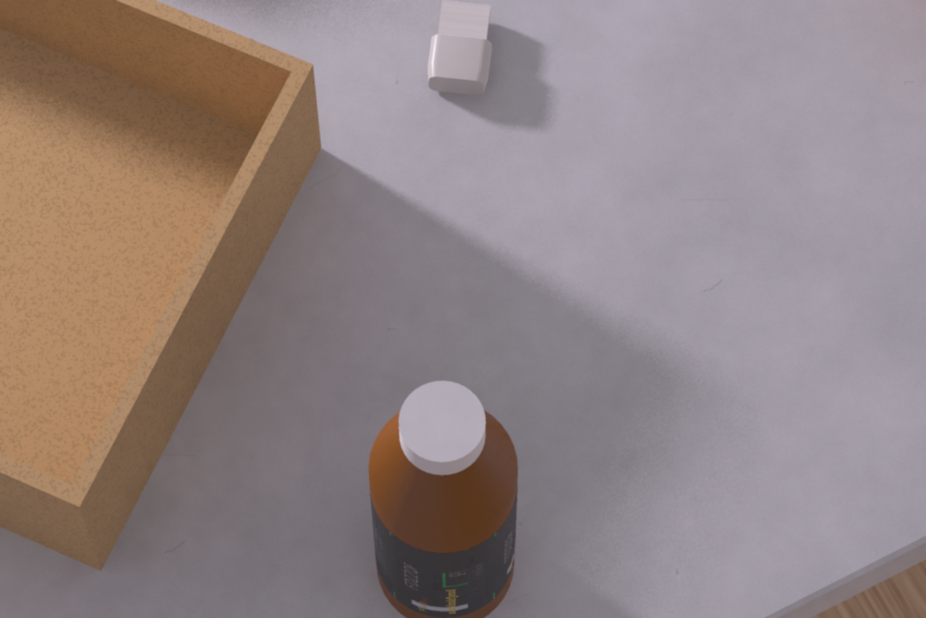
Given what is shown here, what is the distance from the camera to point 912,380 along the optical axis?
1286 mm

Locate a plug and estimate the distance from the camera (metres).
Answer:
(461, 49), 1.327 metres

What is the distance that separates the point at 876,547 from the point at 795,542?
0.104 ft

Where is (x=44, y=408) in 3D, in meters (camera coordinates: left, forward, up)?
(0.166, 1.279, -0.039)

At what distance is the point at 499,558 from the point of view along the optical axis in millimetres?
1196

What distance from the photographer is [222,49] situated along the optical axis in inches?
49.83

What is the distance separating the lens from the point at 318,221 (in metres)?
1.313

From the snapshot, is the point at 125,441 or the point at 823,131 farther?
the point at 823,131

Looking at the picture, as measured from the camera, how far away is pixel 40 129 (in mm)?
1326

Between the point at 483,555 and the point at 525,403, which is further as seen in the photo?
the point at 525,403

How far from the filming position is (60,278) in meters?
1.300

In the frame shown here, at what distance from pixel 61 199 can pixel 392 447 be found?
24.2 cm

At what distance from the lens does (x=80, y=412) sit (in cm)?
127.8

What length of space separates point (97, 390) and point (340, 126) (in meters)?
0.151

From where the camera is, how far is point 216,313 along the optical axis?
1268 mm

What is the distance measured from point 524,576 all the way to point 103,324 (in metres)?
0.198

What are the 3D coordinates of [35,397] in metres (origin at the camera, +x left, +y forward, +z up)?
(0.169, 1.280, -0.035)
